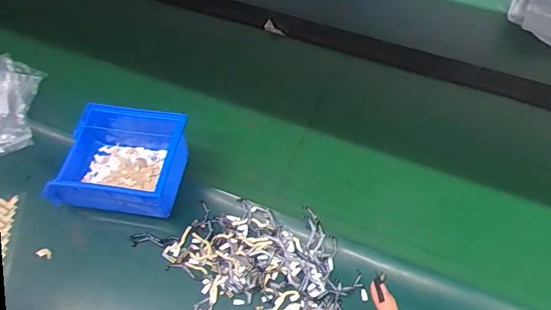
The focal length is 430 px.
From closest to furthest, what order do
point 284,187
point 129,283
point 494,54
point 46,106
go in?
point 129,283, point 284,187, point 46,106, point 494,54

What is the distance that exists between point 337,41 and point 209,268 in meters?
0.42

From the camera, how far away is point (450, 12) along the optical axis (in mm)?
708

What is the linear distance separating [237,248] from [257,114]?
0.19 m

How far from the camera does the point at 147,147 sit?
53.4cm

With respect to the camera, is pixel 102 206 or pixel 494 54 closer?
pixel 102 206

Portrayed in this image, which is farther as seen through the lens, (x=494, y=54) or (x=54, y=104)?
(x=494, y=54)

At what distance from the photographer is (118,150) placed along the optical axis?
527 mm

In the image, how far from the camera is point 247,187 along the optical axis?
0.52m

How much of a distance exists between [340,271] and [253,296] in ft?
0.31

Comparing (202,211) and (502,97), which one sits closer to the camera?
(202,211)

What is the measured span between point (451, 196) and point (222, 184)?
0.27 m

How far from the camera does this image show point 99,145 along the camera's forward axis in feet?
1.72

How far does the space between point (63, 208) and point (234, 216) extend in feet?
0.62

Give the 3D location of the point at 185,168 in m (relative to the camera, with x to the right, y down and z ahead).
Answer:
(-0.109, 0.016, 0.520)

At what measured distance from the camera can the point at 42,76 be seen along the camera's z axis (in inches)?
24.24

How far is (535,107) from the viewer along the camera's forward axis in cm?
61.3

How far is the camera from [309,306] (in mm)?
429

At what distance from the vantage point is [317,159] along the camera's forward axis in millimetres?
545

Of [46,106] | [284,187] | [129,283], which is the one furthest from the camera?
[46,106]

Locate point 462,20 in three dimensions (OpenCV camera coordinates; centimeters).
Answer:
(31.0, -22.4, 71.0)

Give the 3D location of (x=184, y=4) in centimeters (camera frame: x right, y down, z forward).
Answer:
(-17.6, -29.0, 82.6)

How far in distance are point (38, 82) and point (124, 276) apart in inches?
12.55
